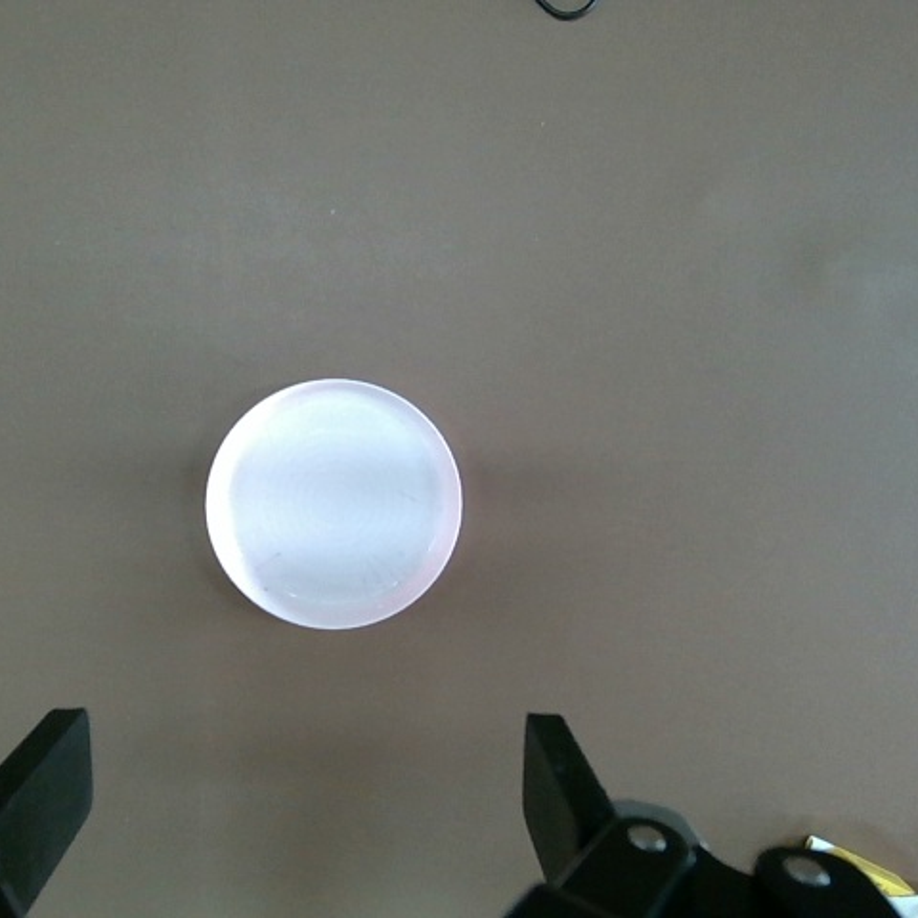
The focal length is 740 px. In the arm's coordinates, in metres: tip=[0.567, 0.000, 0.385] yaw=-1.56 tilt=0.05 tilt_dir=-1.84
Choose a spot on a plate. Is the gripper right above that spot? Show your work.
Plate: at (335, 482)
Spot straight below the gripper: (318, 475)
Error right in the image ≈ 0.013 m
Error up in the image ≈ -0.006 m
Image right, in the arm's axes = (cos(yaw), sin(yaw)) = (cos(-1.56), sin(-1.56)) = (0.011, -1.000)
Image up, in the arm's axes = (-sin(yaw), cos(yaw)) = (1.000, 0.011)
Move = error right × image right + error up × image up = 0.013 × (0.011, -1.000) + (-0.006) × (1.000, 0.011) = (-0.006, -0.013) m
New position = tip + move = (0.567, 0.000) + (-0.006, -0.013) = (0.561, -0.013) m
Length of the move = √((-0.006)² + (-0.013)²) = 0.014 m
Lined up (within 0.02 m)? 0.014 < 0.02, so yes
